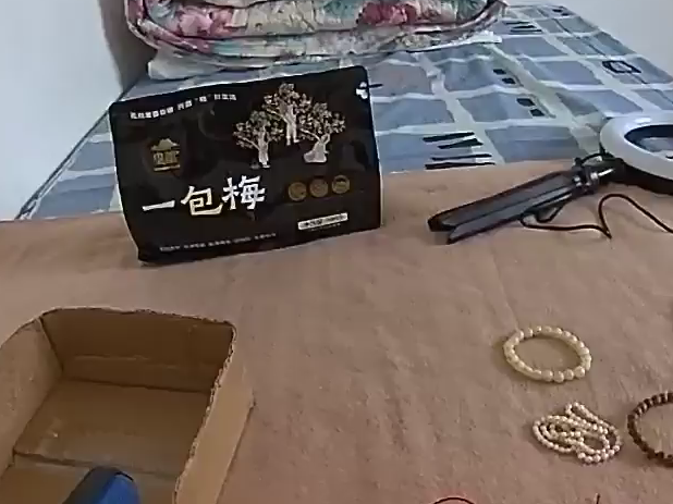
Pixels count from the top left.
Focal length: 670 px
Query: Taking the black snack bag located at [249, 168] as the reference point, is the open cardboard box located at [59, 462] to the right or to the left in the picture?
1) left
2) right
Result: 1
Query: From the camera's point of view, does the open cardboard box located at [59, 462] need to move closer or farther to get to the black snack bag located at [249, 168]?
1) closer
2) farther
Result: 2
Query: With the gripper camera view in mind, would the black snack bag located at [249, 168] be narrower than 6.4 centimeters?
1) Yes
2) No
Result: 2
